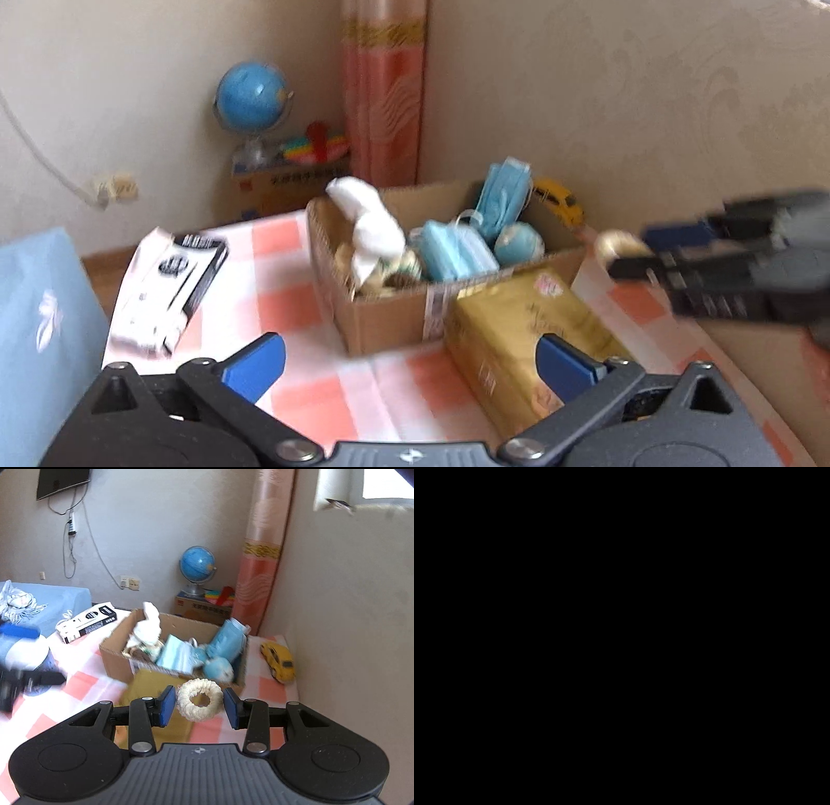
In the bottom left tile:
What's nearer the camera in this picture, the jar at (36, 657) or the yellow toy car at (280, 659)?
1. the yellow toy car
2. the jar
2. the jar
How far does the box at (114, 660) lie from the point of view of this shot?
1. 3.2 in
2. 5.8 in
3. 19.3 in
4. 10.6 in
4. 10.6 in
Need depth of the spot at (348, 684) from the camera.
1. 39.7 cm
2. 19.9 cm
2. 19.9 cm
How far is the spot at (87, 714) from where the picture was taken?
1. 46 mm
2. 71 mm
2. 71 mm
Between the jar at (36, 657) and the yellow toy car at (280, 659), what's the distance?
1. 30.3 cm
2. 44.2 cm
2. 44.2 cm
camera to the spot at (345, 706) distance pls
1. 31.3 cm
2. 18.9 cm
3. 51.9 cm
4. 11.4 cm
2. 18.9 cm
